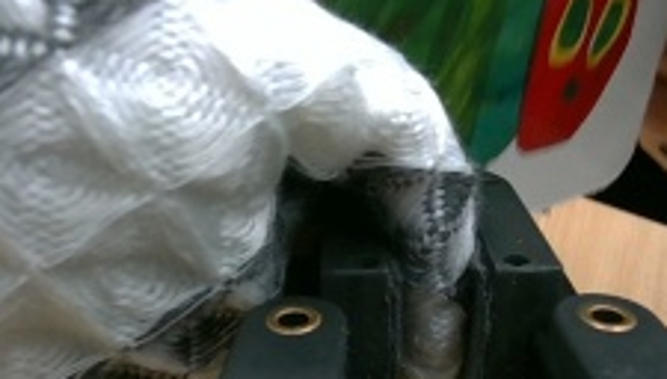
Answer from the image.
Quick sanity check: the cloth at column 40, row 205 more than 3.4 cm out from the camera?
Answer: yes
Which has more distance from the camera: pixel column 366, row 365 or pixel column 644, row 223?
Answer: pixel column 644, row 223
Depth reading at pixel column 7, row 279?
Answer: approx. 7.8 cm
